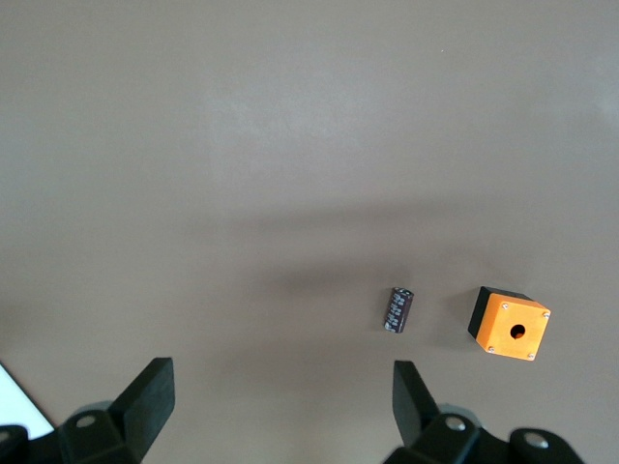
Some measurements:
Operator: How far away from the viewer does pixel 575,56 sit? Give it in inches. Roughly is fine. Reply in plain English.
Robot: I'd say 20 in.
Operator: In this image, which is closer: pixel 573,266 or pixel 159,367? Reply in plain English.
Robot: Pixel 159,367, it seems.
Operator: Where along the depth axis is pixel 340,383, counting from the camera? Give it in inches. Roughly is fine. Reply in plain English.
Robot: Looks like 24 in.
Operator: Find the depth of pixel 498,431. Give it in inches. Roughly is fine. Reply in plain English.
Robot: Roughly 24 in from the viewpoint.
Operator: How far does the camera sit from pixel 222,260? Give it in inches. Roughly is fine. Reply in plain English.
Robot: 22 in, roughly.
